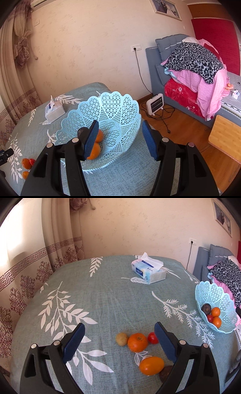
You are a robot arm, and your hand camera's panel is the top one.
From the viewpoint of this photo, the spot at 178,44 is 119 centimetres away.
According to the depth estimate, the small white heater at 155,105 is 125 centimetres from the camera.
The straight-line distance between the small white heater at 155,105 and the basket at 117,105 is 113 centimetres.
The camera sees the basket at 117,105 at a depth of 25 centimetres.
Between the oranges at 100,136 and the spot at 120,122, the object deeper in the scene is the spot at 120,122.
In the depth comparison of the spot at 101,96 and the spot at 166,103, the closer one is the spot at 101,96.
